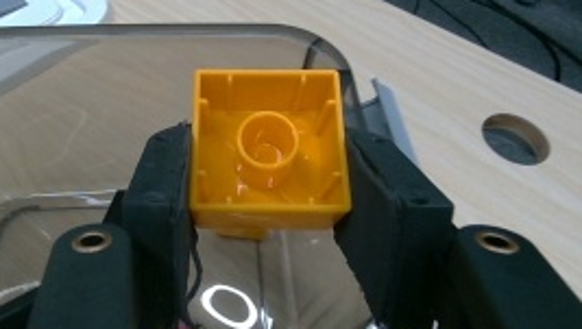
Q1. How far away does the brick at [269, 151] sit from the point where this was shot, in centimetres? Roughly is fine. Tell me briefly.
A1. The camera is separated from the brick at [269, 151] by 11 cm.

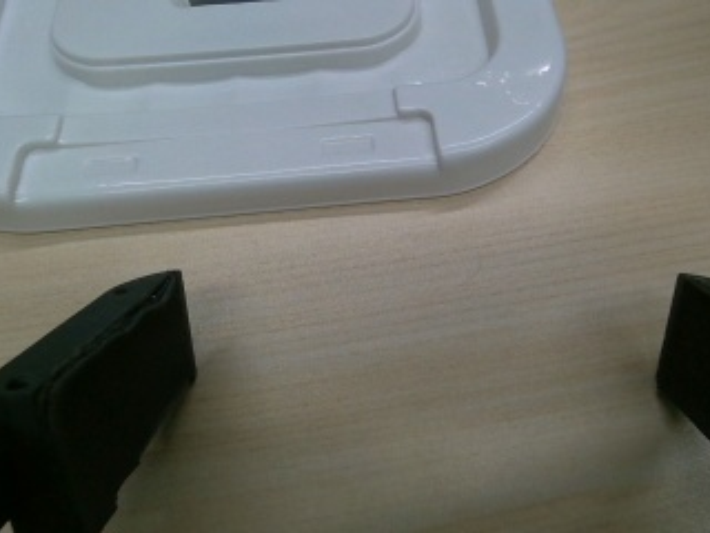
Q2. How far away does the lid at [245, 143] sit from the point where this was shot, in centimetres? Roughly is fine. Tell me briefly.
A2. The camera is separated from the lid at [245, 143] by 12 cm.

